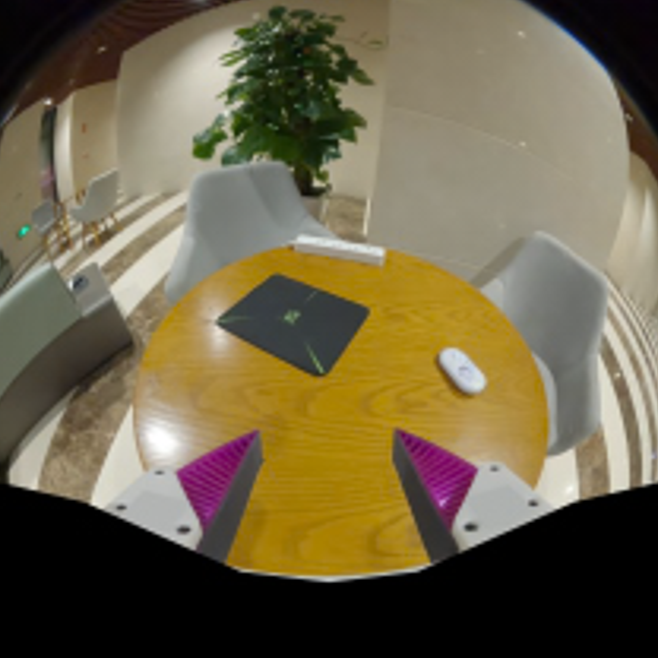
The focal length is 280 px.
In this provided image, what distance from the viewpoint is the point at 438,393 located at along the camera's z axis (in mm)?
428

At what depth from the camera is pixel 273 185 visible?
1.15m

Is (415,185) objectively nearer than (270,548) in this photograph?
No

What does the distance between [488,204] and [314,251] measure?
0.81 m

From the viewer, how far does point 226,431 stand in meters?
0.36

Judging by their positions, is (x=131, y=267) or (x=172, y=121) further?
(x=172, y=121)

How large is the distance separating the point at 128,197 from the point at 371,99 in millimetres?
4561

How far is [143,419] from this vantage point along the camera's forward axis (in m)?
0.35

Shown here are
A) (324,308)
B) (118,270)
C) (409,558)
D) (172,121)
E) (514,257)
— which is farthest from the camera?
(172,121)

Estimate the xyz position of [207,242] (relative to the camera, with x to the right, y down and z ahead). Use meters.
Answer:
(-0.547, -0.392, 1.118)

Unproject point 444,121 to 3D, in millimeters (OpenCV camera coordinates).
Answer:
(430, -776, 741)

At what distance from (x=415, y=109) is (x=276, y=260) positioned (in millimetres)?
781

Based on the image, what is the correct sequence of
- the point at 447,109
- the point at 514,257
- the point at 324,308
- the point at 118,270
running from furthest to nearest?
the point at 118,270
the point at 514,257
the point at 447,109
the point at 324,308

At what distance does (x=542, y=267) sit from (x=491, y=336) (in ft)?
2.23

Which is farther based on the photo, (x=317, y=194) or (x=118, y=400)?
(x=317, y=194)

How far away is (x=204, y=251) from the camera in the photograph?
107.9cm

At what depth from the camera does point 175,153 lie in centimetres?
322.7

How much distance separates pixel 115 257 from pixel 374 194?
268.0 centimetres

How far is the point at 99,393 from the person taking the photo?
1126mm

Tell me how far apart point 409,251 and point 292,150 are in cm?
88.4

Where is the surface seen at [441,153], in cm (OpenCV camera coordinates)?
(42.9, -67.3, 83.6)

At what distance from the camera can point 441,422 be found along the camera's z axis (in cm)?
39.0

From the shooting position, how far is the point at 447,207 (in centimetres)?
98.5
